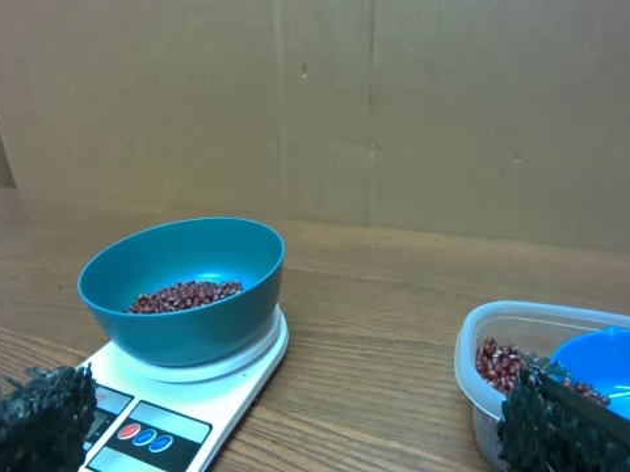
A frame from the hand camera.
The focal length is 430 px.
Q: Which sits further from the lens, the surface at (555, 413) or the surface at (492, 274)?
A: the surface at (492, 274)
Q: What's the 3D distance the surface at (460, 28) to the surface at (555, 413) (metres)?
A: 0.542 meters
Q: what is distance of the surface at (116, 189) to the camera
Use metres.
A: 0.830 meters
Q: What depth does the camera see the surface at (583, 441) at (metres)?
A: 0.074 meters
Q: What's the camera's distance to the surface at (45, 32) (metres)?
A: 0.739 meters
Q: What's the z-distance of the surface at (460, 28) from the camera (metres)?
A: 0.520 meters
